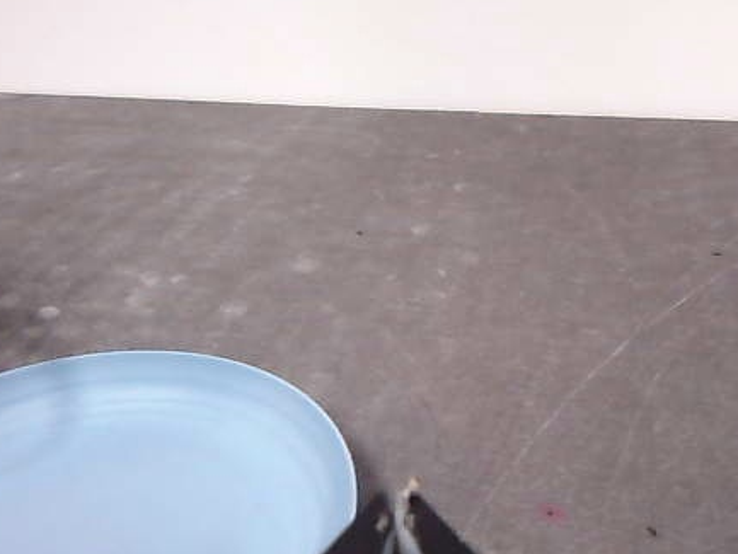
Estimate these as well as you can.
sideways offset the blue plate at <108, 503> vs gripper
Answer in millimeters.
Left by 112 mm
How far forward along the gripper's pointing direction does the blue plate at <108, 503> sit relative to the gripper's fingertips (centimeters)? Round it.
Approx. 15 cm
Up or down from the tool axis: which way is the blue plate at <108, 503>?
Down
